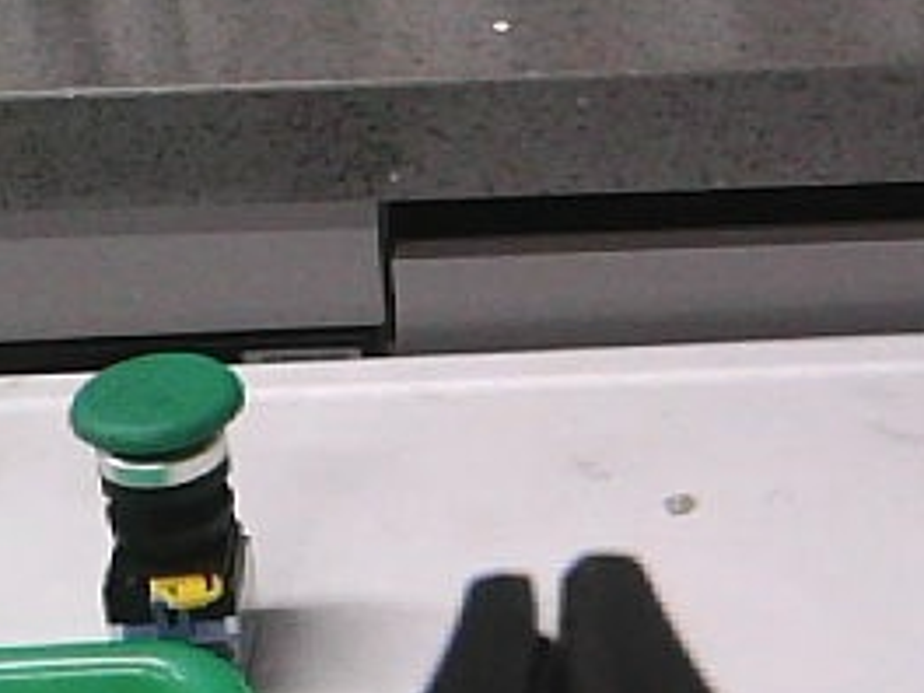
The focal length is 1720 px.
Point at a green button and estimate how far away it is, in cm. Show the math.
Pixel: (155, 404)
Endpoints: (71, 406), (239, 406)
Apparent span = 239 - 71 = 168 px
True span ≈ 3.7 cm
Distance = focal length · true span / apparent span = 1720 · 3.7 / 168 = 37.9 cm
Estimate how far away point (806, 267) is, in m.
0.556
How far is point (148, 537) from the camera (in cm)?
38.7
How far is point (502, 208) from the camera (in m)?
0.555
